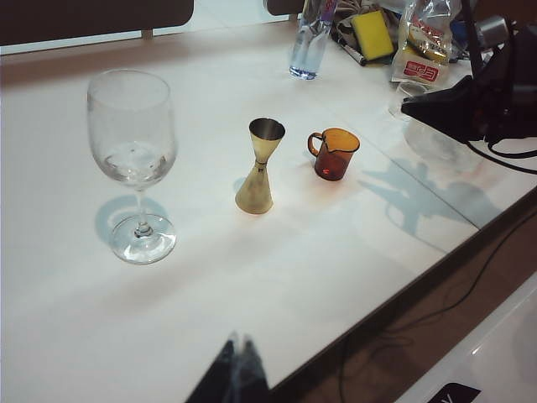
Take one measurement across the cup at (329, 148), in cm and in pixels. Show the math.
Real size ≈ 7.7 cm
Edges: (317, 172), (341, 128)
Apparent size = √((341 − 317)² + (172 − 128)²) = 50 px
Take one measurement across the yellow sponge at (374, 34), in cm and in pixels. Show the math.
Real size ≈ 7.4 cm
Edges: (358, 40), (387, 30)
Apparent size = √((387 − 358)² + (40 − 30)²) = 31 px
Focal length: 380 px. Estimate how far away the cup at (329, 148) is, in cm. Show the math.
Depth = focal length × real size / apparent size = 380 × 7.7 / 50 = 58.5 cm
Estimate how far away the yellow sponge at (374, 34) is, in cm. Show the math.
Depth = focal length × real size / apparent size = 380 × 7.4 / 31 = 90.7 cm
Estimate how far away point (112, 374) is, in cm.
35.2
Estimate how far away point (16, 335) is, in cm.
35.9
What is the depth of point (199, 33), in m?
0.862
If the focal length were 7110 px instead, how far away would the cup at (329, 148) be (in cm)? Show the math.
Depth = focal length × real size / apparent size = 7110 × 7.7 / 50 = 1094.9 cm
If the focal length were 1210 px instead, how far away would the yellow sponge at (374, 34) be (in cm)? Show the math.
Depth = focal length × real size / apparent size = 1210 × 7.4 / 31 = 288.8 cm
